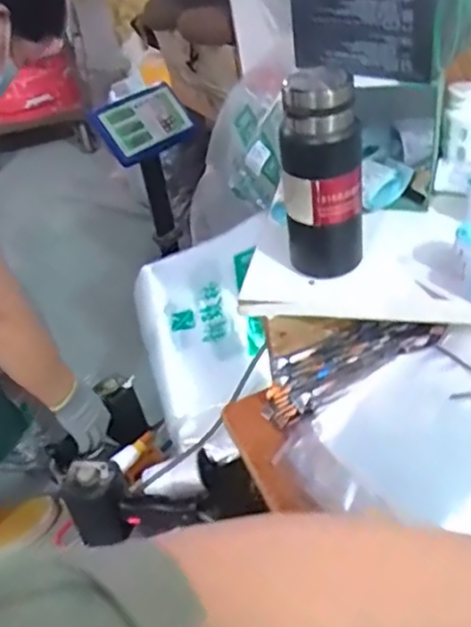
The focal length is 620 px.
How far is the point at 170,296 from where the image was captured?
116.9cm

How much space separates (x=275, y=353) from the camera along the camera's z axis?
70.2 cm

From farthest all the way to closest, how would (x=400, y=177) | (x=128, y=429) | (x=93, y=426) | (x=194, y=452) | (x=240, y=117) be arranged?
1. (x=240, y=117)
2. (x=128, y=429)
3. (x=93, y=426)
4. (x=194, y=452)
5. (x=400, y=177)

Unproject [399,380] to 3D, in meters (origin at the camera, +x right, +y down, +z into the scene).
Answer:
(0.168, 0.068, 0.627)

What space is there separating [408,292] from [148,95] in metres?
1.087

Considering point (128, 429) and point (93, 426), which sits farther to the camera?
point (128, 429)

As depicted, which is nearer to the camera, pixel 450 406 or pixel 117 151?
pixel 450 406

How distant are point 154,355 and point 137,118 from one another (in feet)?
2.099

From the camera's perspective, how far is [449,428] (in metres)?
0.589

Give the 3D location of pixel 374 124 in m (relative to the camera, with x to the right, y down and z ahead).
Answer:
(0.183, -0.249, 0.794)

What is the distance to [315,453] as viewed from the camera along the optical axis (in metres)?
0.640

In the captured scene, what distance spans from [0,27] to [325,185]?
1.653ft

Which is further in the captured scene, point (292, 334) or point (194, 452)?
point (194, 452)

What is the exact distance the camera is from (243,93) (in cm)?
133.9

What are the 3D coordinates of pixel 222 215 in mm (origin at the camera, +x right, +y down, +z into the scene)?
(-32, -247, 1550)

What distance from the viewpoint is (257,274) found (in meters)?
0.706

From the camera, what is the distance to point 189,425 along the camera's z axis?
3.215 feet

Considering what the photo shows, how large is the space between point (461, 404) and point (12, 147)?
2196mm

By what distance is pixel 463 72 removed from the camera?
1.373 meters

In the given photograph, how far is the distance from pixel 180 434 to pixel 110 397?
245 millimetres

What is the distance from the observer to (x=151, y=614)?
24.4 centimetres

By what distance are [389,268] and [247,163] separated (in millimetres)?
762

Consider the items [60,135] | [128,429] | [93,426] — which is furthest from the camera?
[60,135]
